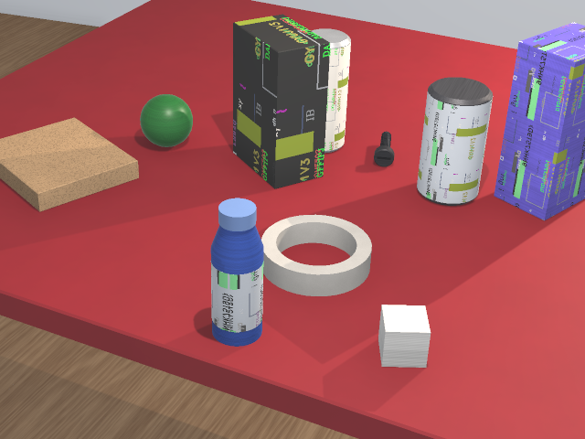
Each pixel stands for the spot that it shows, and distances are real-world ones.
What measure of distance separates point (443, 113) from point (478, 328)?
9.41 inches

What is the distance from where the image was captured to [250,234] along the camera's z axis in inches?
30.01

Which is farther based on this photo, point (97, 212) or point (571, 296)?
point (97, 212)

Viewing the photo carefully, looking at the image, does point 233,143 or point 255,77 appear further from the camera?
point 233,143

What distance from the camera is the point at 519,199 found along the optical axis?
101.3 centimetres

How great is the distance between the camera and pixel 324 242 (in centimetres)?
94.6

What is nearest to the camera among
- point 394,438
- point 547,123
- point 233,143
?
point 394,438

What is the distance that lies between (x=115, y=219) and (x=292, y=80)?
22.8 cm

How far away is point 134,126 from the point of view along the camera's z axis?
1.16 meters

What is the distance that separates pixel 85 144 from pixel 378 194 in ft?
1.08

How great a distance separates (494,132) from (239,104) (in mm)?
327

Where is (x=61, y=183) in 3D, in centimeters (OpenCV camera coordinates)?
(-23.7, -3.7, 98.8)

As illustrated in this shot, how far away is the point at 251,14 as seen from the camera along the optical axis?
1.51 metres

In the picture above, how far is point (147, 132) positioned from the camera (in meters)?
1.09

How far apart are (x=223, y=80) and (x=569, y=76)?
517 mm

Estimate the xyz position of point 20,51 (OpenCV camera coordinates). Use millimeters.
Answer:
(-1061, -654, 3749)

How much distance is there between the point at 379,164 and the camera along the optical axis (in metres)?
1.09

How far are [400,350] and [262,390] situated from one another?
0.12 metres

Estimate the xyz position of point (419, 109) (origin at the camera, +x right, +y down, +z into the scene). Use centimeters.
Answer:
(16.2, -14.1, 122.7)

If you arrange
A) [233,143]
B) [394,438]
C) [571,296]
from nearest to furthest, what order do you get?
[394,438] < [571,296] < [233,143]

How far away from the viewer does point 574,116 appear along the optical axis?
3.112 feet

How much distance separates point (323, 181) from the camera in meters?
1.05
